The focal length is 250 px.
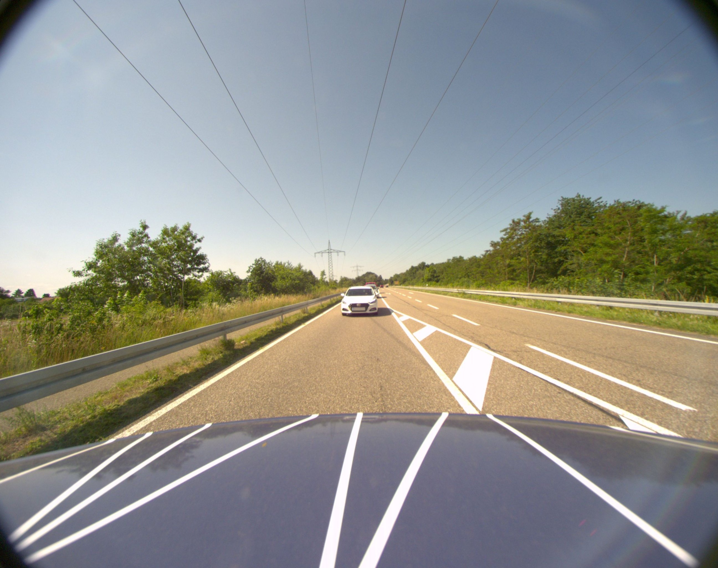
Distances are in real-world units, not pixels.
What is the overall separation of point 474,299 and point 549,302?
8.41 m

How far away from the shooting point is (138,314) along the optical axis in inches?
350

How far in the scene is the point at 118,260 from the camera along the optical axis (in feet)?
53.3

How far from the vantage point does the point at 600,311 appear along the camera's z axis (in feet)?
31.0

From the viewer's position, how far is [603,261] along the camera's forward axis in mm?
16854

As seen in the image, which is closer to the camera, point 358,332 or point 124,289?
point 358,332

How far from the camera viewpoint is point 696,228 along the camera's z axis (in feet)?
45.2

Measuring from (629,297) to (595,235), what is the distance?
18540 millimetres

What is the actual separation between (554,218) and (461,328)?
1159 inches

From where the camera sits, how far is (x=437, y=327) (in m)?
9.35

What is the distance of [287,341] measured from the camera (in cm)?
772

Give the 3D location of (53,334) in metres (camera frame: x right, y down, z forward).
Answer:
(-7.45, 1.14, 6.13)

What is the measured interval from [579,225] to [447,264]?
36.0 m

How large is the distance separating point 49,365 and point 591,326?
1483cm

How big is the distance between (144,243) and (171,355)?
1941 centimetres

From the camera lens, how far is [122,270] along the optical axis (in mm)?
17564

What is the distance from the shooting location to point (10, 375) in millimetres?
4831

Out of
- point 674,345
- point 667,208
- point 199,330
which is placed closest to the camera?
point 674,345

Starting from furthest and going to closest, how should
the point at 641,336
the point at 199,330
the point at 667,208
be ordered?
the point at 667,208 → the point at 199,330 → the point at 641,336

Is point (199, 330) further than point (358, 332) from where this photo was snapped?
Yes

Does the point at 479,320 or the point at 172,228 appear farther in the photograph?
the point at 172,228

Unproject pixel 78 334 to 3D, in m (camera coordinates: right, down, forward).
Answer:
(-7.48, 1.25, 6.70)

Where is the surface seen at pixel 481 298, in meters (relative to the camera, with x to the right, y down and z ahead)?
(9.42, 0.91, 19.61)
